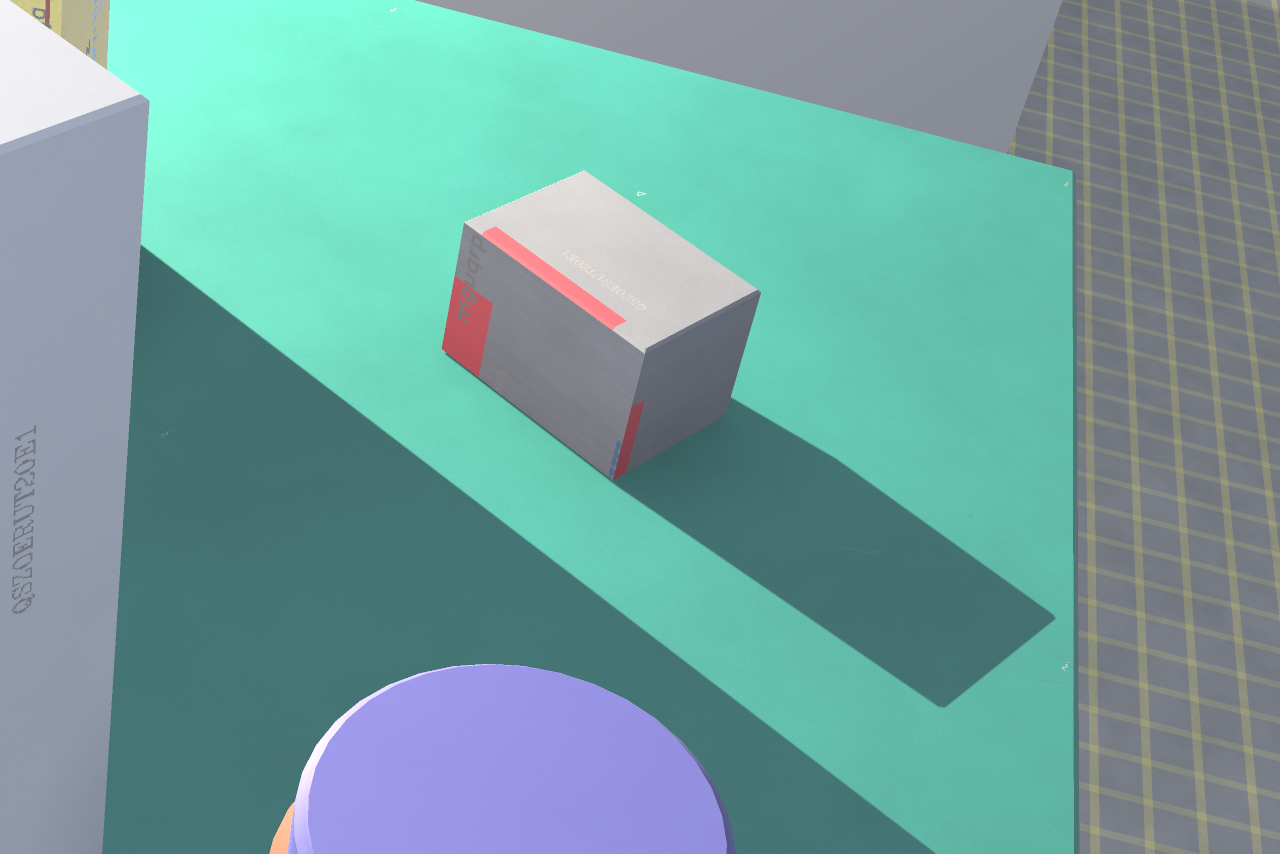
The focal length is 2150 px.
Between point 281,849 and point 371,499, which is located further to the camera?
point 371,499

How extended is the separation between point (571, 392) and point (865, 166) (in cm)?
19.0

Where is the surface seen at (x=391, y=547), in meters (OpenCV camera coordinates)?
(-0.061, 0.029, 0.524)

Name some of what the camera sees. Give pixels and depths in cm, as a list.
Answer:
- box [598, 321]: 53.8 cm

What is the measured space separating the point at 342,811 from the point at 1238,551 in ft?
5.572

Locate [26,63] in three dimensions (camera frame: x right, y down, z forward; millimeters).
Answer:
(-75, -45, 263)

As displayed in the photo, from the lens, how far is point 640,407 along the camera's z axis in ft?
1.791

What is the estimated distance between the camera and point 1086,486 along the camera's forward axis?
1962mm

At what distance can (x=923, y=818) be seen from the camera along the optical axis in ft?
1.610

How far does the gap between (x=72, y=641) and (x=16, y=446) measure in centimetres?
4.5

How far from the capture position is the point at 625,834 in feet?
1.141

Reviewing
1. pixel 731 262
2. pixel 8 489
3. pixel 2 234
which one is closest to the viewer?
pixel 2 234

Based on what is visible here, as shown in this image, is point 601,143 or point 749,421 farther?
point 601,143

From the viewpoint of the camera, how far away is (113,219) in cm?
27.1

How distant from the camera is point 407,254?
617mm

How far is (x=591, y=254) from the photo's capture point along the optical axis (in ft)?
1.830

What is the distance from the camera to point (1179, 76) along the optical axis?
8.594 ft

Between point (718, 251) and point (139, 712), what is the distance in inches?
9.92
